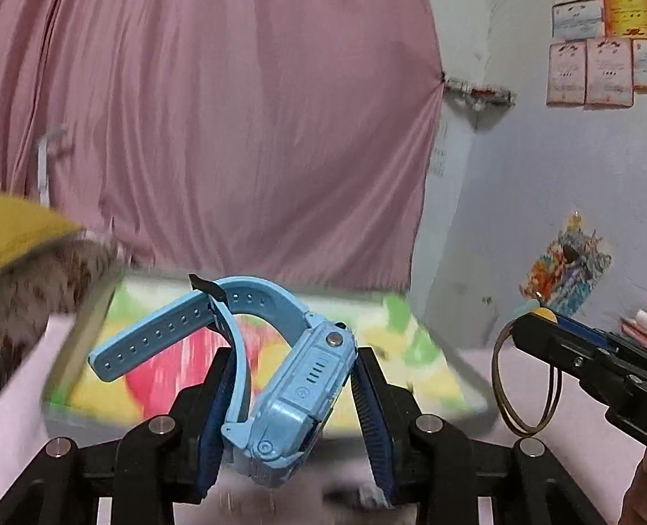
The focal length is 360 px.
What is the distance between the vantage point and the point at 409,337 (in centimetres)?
41.4

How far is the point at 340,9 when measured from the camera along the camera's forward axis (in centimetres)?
111.7

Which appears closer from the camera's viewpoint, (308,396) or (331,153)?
(308,396)

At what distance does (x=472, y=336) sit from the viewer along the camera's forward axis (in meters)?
1.388

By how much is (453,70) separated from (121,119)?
139.6cm

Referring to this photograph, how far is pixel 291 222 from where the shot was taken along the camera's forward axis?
137.1cm

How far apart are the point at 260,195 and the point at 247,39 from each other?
0.601m

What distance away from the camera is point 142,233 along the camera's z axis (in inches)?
49.18

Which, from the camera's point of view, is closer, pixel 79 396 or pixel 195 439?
pixel 195 439

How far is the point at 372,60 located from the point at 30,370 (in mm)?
1409

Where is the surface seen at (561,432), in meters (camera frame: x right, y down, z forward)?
(0.264, 0.181, 0.290)

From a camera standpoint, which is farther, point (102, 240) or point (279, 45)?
point (279, 45)

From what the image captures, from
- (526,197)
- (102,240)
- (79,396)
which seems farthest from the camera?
(526,197)

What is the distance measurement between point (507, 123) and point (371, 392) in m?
1.564

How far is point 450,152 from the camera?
149.3 cm

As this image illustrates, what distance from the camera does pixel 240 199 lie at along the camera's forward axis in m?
1.289

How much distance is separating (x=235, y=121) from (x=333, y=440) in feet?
3.964

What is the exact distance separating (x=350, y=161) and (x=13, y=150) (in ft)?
4.490

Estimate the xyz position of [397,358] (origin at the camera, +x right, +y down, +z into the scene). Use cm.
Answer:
(8.3, 10.6, 37.9)

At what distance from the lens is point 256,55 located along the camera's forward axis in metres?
1.111

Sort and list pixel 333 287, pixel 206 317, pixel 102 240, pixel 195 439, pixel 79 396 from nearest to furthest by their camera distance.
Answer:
pixel 195 439 < pixel 206 317 < pixel 79 396 < pixel 102 240 < pixel 333 287

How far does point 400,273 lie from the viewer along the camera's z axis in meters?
1.576

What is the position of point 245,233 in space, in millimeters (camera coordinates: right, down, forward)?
(-300, -110, 1339)
